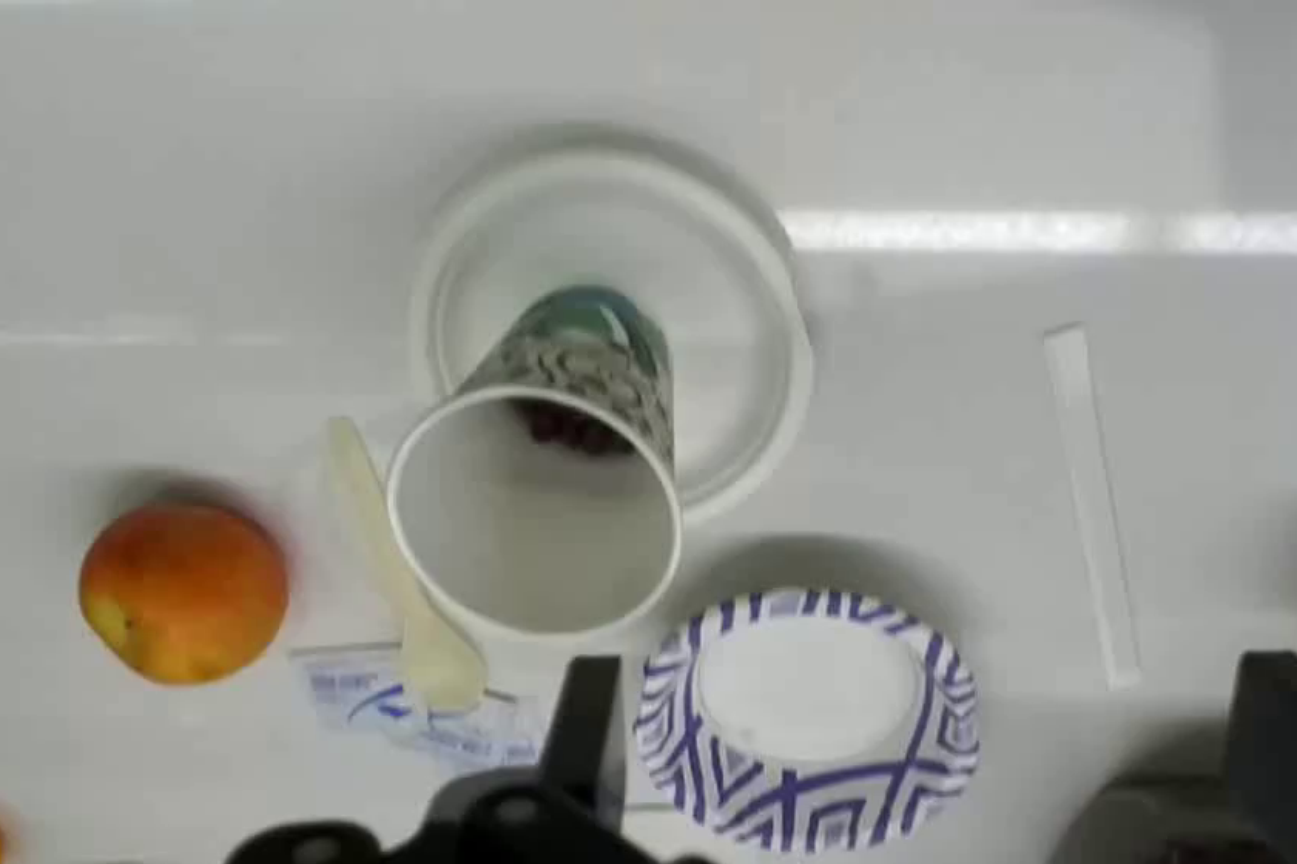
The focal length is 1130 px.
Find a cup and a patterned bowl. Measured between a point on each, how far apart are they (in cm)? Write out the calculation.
Cup: pixel (535, 511), depth ≈ 40.3 cm
Patterned bowl: pixel (810, 691), depth ≈ 51.9 cm
Offset across the image ≈ 13.2 cm
Depth offset = 51.9 - 40.3 = 11.6 cm
Total distance = √(offset across the image² + depth offset²) = √(13.2² + 11.6²) = 17.6 cm
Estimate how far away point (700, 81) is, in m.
0.370
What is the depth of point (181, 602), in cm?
44.1
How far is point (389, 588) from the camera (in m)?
0.501
